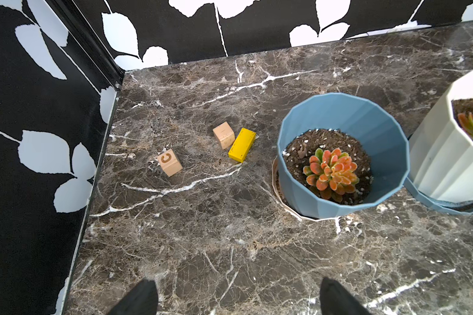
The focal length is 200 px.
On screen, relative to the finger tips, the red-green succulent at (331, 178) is higher.
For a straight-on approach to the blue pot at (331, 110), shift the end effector 12.5 cm right and 3.7 cm up.
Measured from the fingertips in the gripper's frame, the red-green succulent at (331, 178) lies 11.2 cm right, 2.5 cm down and 15.1 cm forward.
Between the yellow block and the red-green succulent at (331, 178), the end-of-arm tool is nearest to the red-green succulent.
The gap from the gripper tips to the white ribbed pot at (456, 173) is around 29.9 cm.
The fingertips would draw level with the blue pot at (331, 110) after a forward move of 21.3 cm.
